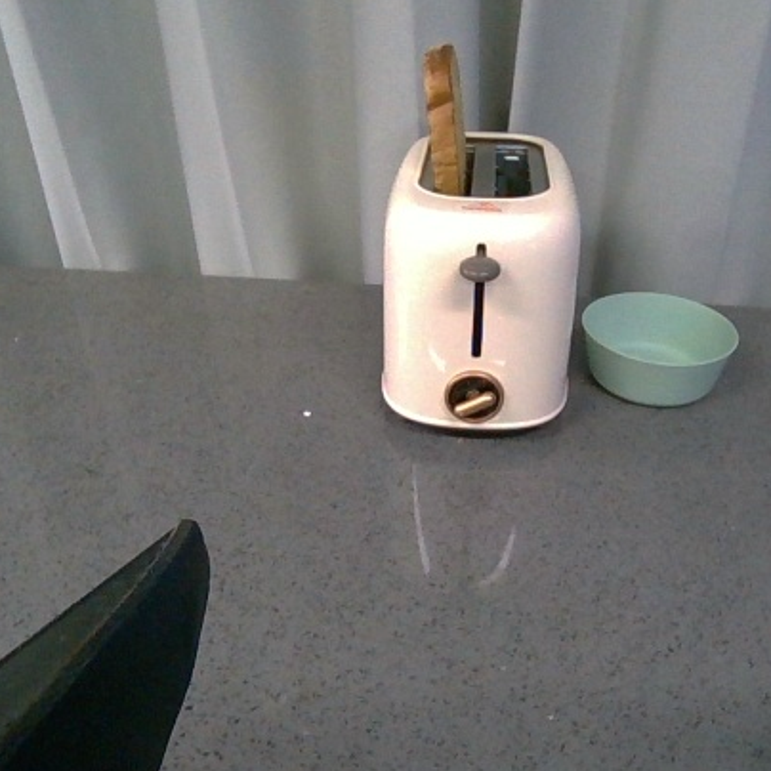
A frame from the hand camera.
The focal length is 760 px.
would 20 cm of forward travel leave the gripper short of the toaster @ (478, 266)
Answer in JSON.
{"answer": true}
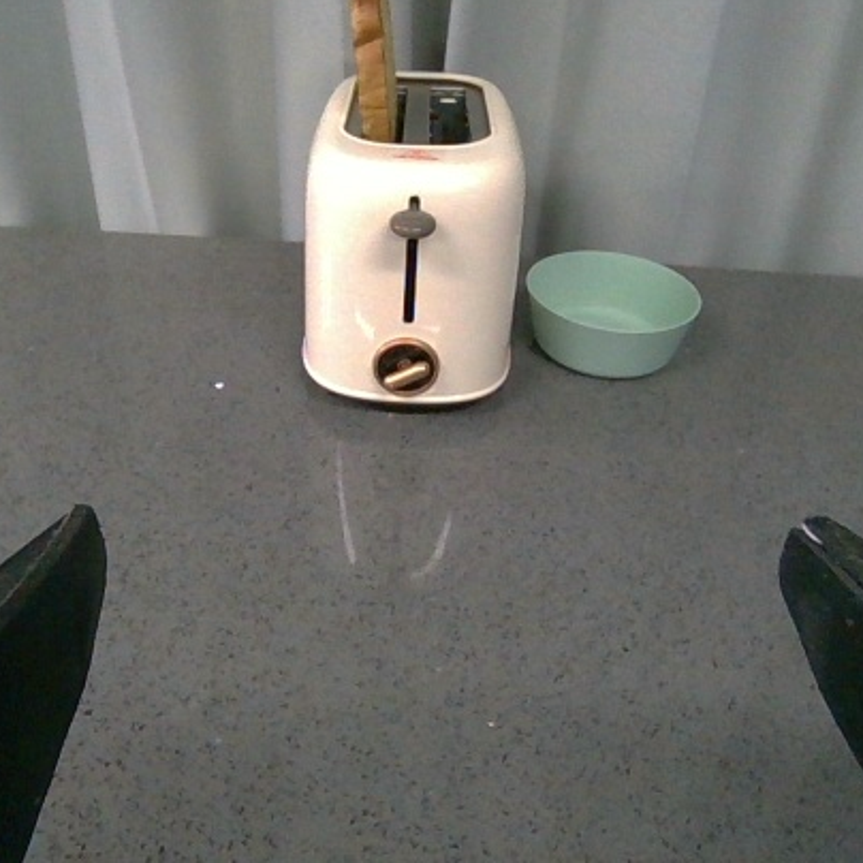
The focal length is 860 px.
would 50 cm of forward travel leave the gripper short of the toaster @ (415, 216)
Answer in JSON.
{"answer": false}
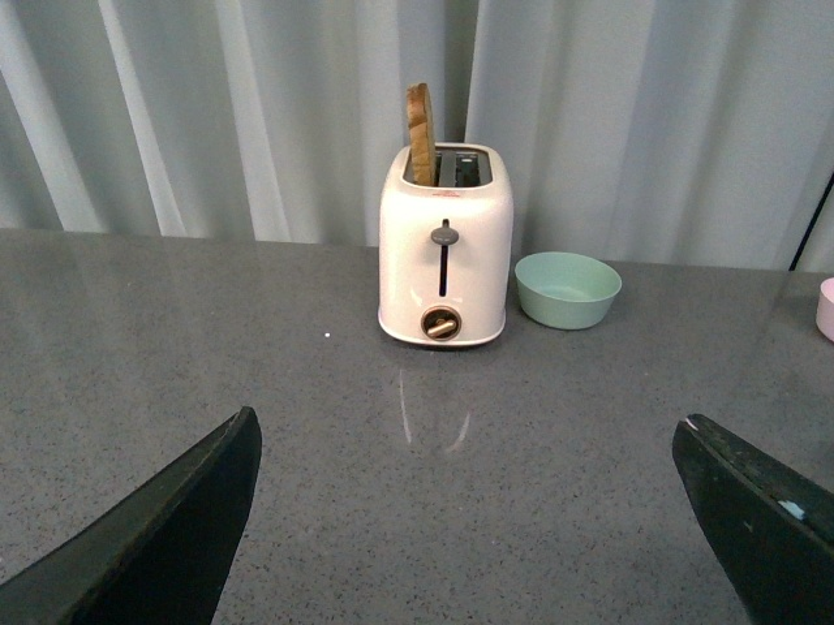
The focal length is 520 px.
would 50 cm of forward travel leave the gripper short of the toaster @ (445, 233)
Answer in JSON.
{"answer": false}
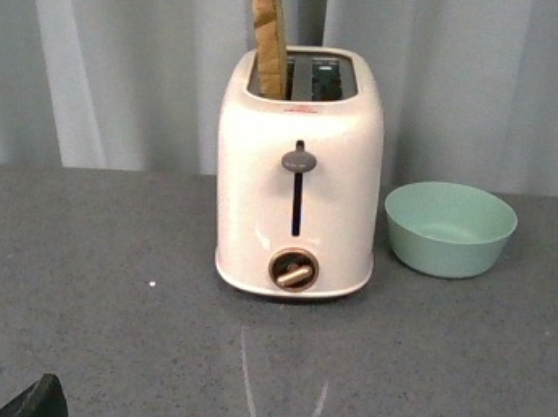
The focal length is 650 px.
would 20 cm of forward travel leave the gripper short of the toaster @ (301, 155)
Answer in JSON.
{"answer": true}
